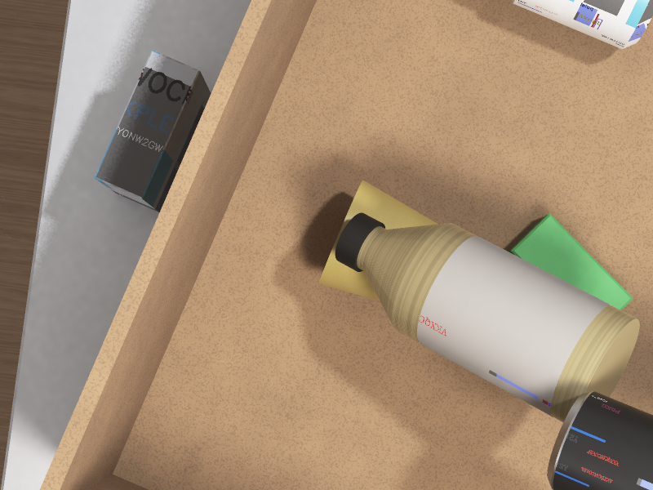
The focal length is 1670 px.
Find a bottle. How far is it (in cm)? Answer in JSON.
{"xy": [492, 311], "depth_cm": 85.3}
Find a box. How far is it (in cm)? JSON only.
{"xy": [154, 131], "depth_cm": 91.0}
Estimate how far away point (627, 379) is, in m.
0.99
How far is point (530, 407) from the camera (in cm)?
99.1
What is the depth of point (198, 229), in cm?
89.5
